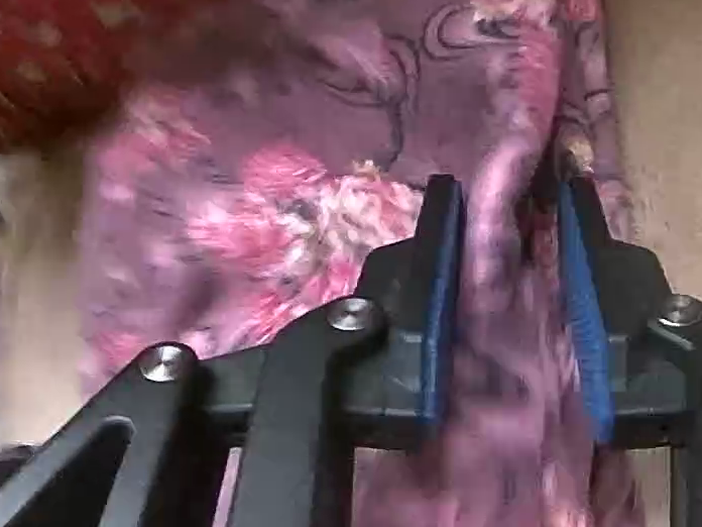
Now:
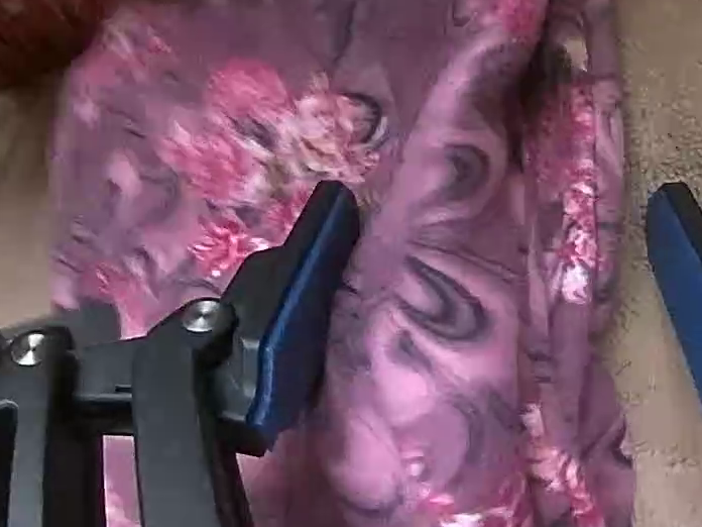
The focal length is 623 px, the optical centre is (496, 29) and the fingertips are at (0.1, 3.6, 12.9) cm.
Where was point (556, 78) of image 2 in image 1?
[564, 178]
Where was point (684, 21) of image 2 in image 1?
[680, 117]
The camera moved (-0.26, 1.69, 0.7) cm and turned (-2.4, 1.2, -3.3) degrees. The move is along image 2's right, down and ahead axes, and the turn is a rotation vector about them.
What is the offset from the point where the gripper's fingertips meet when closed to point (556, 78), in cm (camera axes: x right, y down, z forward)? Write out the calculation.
Same point in image 1: (564, 178)
Lens distortion: small
With the camera's turn undone = (564, 178) rotated by (2.4, -1.2, 3.3) degrees = (542, 154)
Shift in y = 154 - 78 = 76 px
Pixels from centre = 154 - 29 = 125 px
Depth = (focal length * move down - pixels from centre * move ahead) / shift = (623 * 1.69 - 125 * 0.7) / 76 = (1052.87 - 87.5) / 76 = 965.37 / 76 = 12.7 cm
Right of the camera = (x - centre x) * depth / focal length = (556 - 496) * 12.7 / 623 = 1.2 cm
Down from the camera = (y - centre y) * depth / focal length = (78 - 29) * 12.7 / 623 = 1.0 cm
Offset = (right, down, depth) - fingertips = (1.2, 1.0, 12.7) - (0.1, 3.6, 12.9) = (1.1, -2.6, -0.2) cm
Would the fingertips close on that exact spot? no
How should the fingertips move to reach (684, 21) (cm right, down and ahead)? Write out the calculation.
Same point in image 1: (680, 117)
Lens distortion: small
With the camera's turn undone = (680, 117) rotated by (2.4, -1.2, 3.3) degrees = (660, 100)
Shift in y = 100 - 21 = 79 px
Pixels from centre = 100 - 29 = 71 px
Depth = (focal length * move down - pixels from centre * move ahead) / shift = (623 * 1.69 - 71 * 0.7) / 79 = (1052.87 - 49.7) / 79 = 1003.17 / 79 = 12.7 cm
Right of the camera ≈ 4.0 cm
Down from the camera ≈ -0.2 cm
Offset = (right, down, depth) - fingertips = (4.0, -0.2, 12.7) - (0.1, 3.6, 12.9) = (3.9, -3.8, -0.2) cm
Would the fingertips close on that exact spot? no
